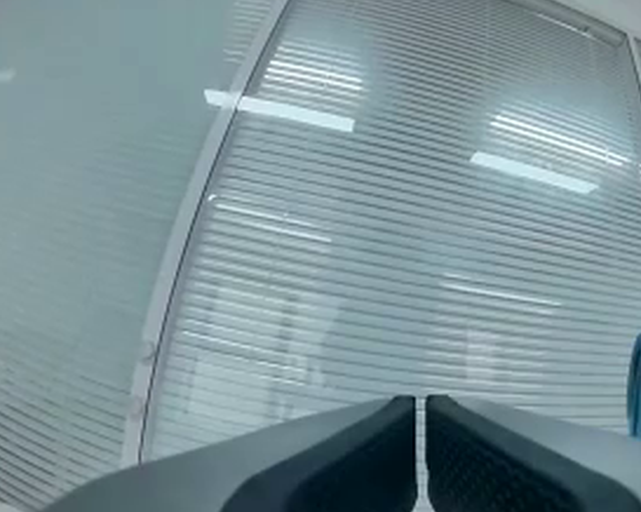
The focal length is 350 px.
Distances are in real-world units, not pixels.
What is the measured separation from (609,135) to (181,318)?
1086 millimetres

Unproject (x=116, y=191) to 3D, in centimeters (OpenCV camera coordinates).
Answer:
(-40.5, -11.9, 68.3)

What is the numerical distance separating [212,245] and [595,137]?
93.5 centimetres

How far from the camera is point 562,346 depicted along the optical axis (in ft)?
1.958

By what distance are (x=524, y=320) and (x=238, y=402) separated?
55.4cm

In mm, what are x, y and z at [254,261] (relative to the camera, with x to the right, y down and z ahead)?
(-119, 11, 656)

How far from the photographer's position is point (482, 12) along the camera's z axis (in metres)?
0.787

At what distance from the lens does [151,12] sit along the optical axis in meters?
0.786

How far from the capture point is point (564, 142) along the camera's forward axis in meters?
0.694

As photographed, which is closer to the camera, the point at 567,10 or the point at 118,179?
the point at 118,179

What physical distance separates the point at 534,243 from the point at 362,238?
363mm

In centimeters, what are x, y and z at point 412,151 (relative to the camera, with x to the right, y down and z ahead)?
(18.4, -21.8, 69.6)

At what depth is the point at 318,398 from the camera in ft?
1.990

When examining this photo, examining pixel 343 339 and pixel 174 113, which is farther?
pixel 174 113

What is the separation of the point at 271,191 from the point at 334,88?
10.73 inches

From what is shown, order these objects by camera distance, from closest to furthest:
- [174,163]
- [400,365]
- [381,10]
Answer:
[400,365], [174,163], [381,10]

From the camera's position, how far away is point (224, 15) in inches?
30.59

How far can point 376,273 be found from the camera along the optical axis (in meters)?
0.645

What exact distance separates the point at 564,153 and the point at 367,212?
20.14 inches

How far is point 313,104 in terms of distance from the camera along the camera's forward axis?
72.3cm

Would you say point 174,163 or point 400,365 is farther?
point 174,163

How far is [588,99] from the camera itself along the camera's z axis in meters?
0.722

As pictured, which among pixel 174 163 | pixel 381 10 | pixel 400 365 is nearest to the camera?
pixel 400 365
